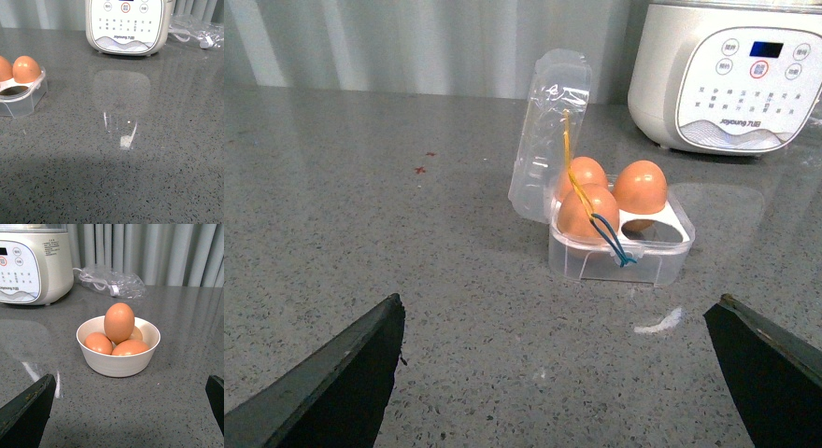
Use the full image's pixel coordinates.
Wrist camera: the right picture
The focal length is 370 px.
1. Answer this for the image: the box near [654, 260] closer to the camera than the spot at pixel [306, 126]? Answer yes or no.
yes
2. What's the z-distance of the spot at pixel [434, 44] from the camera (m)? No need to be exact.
0.66 m
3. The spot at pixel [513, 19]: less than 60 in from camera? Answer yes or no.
yes
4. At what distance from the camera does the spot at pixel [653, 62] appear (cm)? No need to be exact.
46 cm
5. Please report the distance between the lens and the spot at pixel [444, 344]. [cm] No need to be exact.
21 cm
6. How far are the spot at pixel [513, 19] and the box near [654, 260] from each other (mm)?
560 mm
